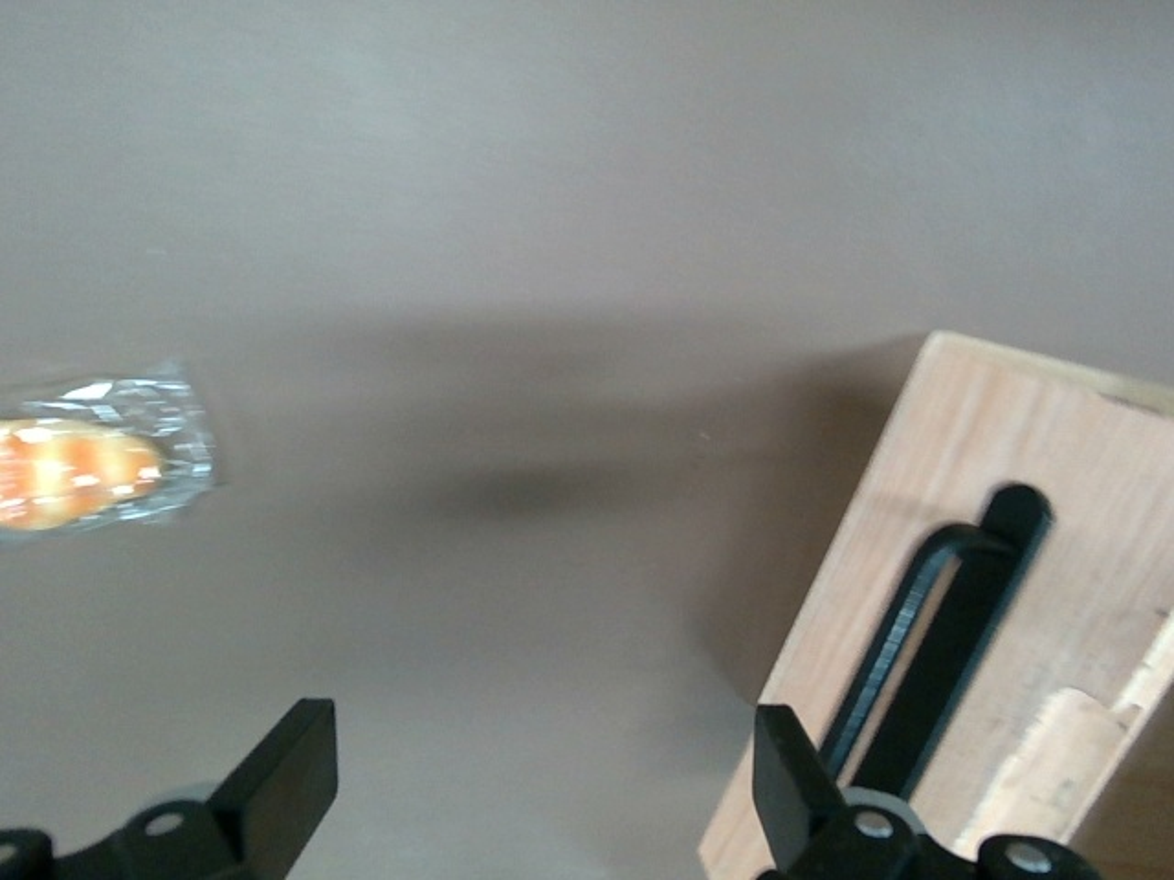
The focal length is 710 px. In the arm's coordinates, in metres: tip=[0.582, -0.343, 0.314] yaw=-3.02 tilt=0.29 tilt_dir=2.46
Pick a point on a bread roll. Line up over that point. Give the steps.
Bread roll: at (83, 468)
Spot straight below the gripper: (468, 359)
Offset right in the picture: about -0.216 m
Offset up in the picture: about -0.039 m
Picture right, in the arm's axes = (cos(yaw), sin(yaw)) = (cos(-3.02), sin(-3.02)) = (-0.993, -0.121)
Picture up, in the arm's axes = (-sin(yaw), cos(yaw)) = (0.121, -0.993)
Move = offset right * picture right + offset up * picture up = -0.216 * (-0.993, -0.121) + (-0.039) * (0.121, -0.993) = (0.210, 0.065) m
New position = tip + move = (0.582, -0.343) + (0.210, 0.065) = (0.792, -0.278) m
Length of the move = sqrt(0.210^2 + 0.065^2) = 0.220 m
Lined up already (within 0.02 m)? 0.220 >= 0.02, so no
